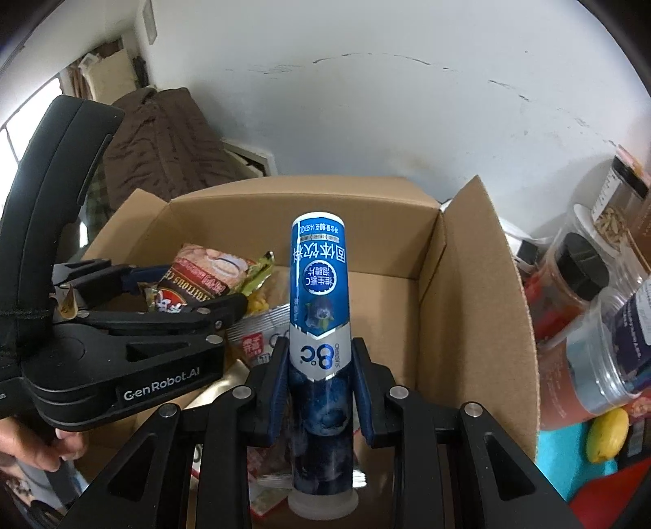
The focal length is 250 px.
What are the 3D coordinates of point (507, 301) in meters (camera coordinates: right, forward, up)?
(0.070, 0.075, -0.009)

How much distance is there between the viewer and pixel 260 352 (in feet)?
0.43

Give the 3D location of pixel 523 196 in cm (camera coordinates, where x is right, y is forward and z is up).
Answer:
(23.6, 21.1, 9.5)

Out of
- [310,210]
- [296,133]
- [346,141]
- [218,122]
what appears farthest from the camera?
[218,122]

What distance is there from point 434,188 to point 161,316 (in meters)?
0.35

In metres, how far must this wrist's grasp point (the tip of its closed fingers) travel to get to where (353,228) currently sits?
0.09

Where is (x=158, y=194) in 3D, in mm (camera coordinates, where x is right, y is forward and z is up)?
(-395, 491, 202)

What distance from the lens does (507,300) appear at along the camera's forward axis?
0.248ft

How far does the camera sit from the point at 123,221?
151 millimetres

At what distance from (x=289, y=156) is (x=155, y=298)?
526mm

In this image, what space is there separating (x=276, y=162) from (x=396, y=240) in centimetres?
55.2

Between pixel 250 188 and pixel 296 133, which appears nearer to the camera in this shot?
pixel 250 188

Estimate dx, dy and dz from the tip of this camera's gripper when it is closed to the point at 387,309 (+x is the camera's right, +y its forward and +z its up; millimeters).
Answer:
(53, 67, 11)

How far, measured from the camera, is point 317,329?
102 millimetres

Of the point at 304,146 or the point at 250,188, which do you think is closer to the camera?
the point at 250,188

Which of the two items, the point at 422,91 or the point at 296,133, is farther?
the point at 296,133

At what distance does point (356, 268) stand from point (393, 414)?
6.09 inches

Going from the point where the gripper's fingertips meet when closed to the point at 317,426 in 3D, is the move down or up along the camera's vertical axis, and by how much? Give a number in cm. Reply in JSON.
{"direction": "down", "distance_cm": 2.3}

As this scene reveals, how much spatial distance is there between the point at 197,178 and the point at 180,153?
87 millimetres

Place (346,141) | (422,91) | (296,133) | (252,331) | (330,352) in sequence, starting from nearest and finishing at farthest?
(330,352) < (252,331) < (422,91) < (346,141) < (296,133)

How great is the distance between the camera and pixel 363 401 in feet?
0.25

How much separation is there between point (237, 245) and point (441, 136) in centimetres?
27.6

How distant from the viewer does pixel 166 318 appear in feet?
0.34

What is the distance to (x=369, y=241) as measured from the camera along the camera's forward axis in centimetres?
18.3

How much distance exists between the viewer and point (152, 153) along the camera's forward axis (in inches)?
17.56

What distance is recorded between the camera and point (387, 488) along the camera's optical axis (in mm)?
116

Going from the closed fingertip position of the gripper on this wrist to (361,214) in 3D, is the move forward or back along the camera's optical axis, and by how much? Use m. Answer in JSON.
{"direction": "forward", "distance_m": 0.038}
